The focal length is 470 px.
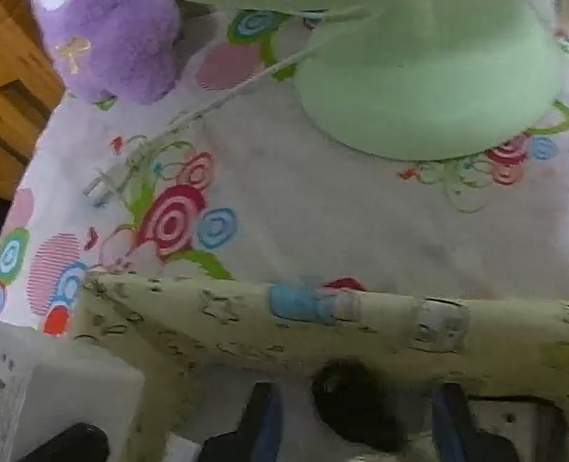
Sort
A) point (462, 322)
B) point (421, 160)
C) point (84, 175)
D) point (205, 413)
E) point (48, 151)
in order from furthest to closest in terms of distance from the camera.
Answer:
point (48, 151)
point (84, 175)
point (421, 160)
point (205, 413)
point (462, 322)

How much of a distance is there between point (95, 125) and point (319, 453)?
0.329 meters

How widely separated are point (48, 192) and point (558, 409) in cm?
39.5

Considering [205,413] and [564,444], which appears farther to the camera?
[205,413]

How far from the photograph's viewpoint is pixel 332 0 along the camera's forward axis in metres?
0.168

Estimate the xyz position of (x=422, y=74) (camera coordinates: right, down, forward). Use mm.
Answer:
(77, -93, 254)

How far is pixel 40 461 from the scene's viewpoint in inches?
3.66

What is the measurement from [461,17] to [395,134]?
0.316ft

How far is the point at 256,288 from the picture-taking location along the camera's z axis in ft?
0.454

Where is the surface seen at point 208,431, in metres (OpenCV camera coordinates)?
(-0.039, 0.096, 0.211)

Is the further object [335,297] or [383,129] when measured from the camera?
[383,129]

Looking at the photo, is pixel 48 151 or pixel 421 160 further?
pixel 48 151

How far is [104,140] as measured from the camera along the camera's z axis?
0.369 m

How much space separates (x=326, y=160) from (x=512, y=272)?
12.5cm

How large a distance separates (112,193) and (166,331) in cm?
19.1

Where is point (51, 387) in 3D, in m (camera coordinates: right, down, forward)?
(-0.059, 0.036, 0.101)

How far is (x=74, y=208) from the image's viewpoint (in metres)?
0.343

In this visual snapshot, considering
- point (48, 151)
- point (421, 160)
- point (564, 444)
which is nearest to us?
point (564, 444)

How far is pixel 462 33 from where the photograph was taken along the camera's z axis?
25.6 cm

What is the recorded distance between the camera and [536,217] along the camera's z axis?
0.214m

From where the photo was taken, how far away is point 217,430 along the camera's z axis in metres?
0.211

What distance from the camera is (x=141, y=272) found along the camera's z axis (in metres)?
0.287

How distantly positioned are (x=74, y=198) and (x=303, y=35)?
0.218m
